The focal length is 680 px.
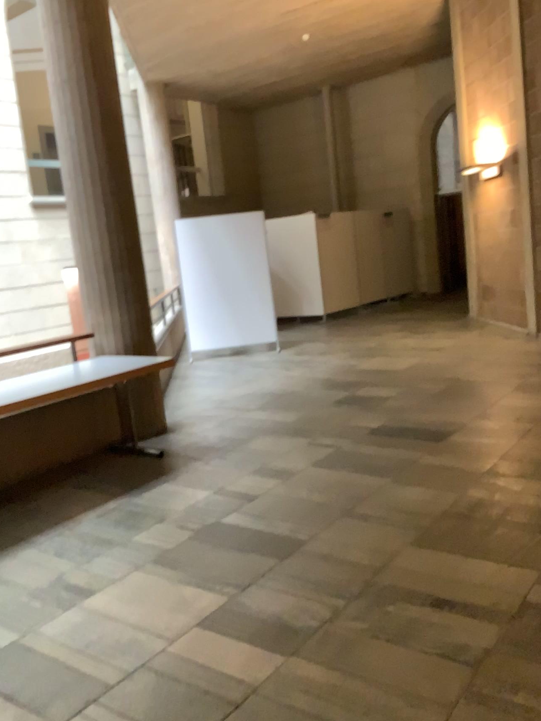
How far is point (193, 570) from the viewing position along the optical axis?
10.3ft

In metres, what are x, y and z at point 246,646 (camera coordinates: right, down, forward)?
(-0.09, 1.05, 2.51)

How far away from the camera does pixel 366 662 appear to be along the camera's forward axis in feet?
7.71

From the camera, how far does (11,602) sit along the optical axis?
3.03m

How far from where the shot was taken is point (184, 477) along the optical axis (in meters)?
4.46

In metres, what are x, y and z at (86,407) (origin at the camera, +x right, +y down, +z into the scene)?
(-1.32, 0.34, 4.86)

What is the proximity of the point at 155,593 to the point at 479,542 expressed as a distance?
148cm

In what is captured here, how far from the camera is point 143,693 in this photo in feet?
7.55

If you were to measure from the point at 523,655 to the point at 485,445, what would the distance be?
2.28 metres

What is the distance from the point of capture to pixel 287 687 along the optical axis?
2260mm

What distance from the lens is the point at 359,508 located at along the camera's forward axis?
12.0ft

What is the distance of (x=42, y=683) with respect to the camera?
241 cm

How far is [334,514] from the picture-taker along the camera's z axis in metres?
3.62

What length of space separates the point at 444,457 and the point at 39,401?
254cm

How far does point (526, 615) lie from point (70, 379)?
3.12 metres

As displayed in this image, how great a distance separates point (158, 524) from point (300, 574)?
1051 mm

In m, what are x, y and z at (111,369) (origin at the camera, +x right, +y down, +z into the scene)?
(-1.10, 0.07, 4.67)
